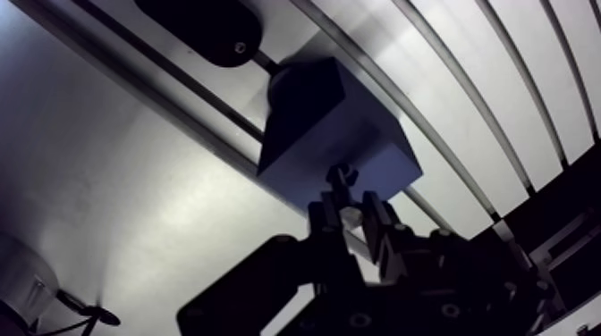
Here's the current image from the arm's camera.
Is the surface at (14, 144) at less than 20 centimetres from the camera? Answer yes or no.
no
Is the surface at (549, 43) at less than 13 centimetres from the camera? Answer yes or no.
no
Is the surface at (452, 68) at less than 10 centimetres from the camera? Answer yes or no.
no
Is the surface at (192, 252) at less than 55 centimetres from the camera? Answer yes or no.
yes
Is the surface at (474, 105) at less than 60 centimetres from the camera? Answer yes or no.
yes
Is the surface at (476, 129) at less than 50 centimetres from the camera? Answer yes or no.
yes
